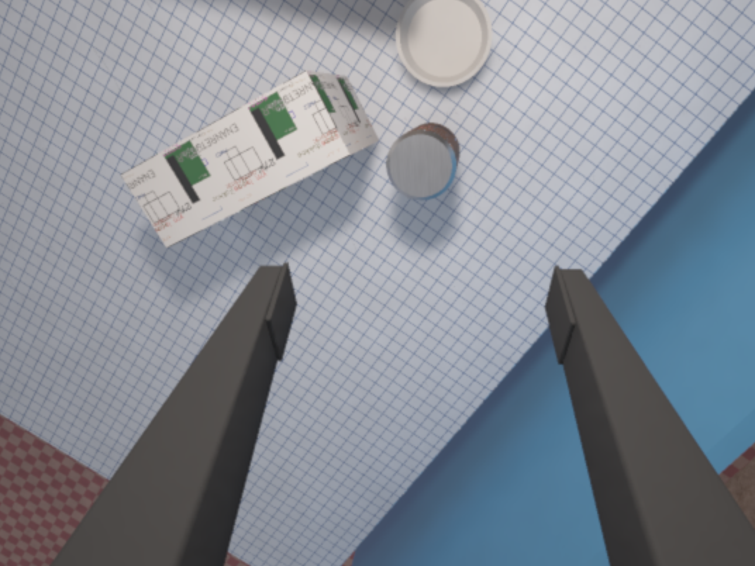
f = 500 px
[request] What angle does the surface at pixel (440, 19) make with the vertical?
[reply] 90 degrees
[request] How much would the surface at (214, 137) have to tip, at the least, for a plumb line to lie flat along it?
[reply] 90 degrees
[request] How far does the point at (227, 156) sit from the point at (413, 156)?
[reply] 6.6 inches
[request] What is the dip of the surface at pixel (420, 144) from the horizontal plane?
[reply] 0 degrees
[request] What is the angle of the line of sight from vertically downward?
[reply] 24 degrees
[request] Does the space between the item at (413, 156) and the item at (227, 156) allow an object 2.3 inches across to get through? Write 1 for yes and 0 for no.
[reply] 0
